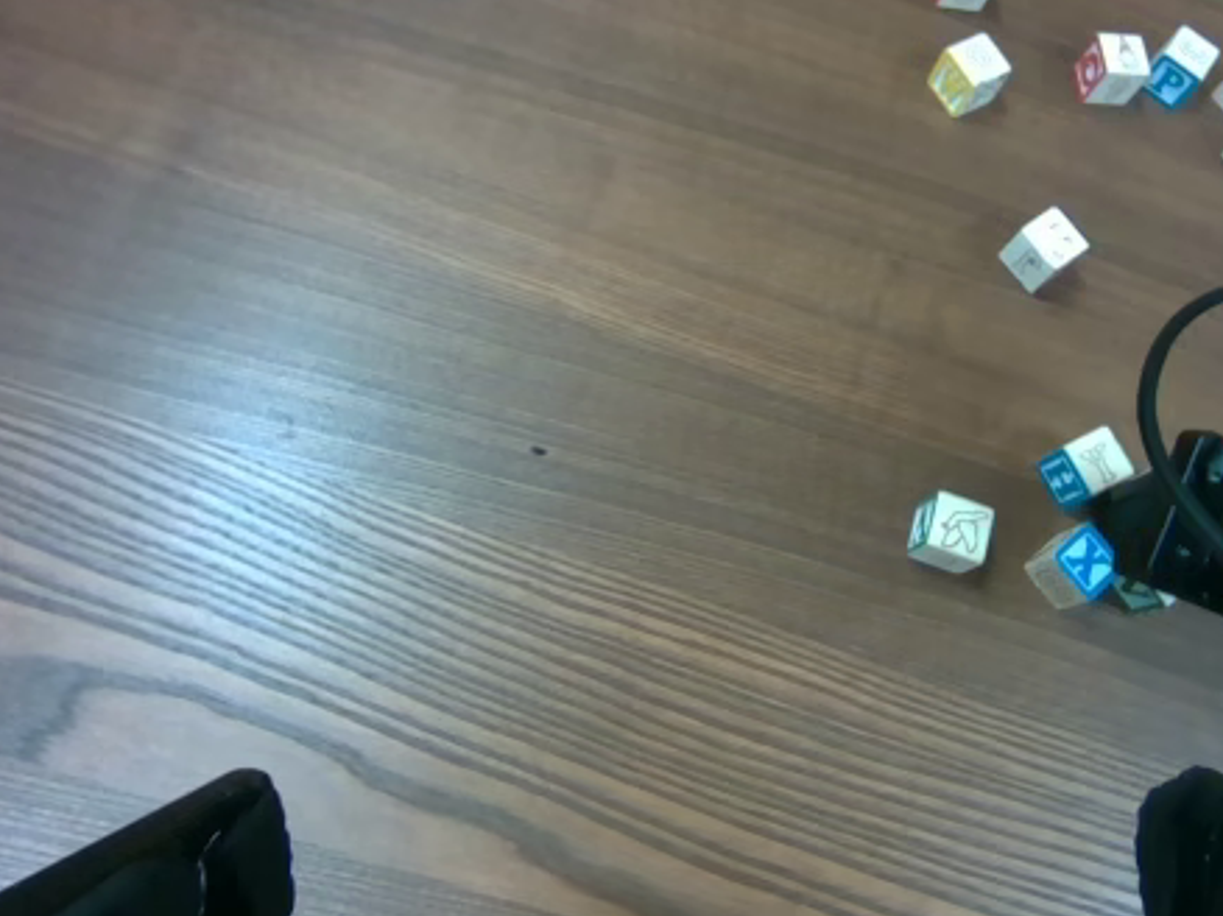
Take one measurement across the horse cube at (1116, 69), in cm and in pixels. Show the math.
True size ≈ 4.2 cm
Edge pixels: (1076, 69), (1149, 69)
Apparent size = 1149 − 1076 = 73 px
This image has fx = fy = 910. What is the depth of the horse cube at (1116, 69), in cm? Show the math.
Distance from the camera = focal length × true size ÷ apparent size = 910 × 4.2 ÷ 73 = 52.4 cm
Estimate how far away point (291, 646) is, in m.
0.400
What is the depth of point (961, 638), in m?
0.457
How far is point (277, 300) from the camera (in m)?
0.440
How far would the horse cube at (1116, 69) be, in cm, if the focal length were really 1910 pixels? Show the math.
Distance from the camera = focal length × true size ÷ apparent size = 1910 × 4.2 ÷ 73 = 109.9 cm
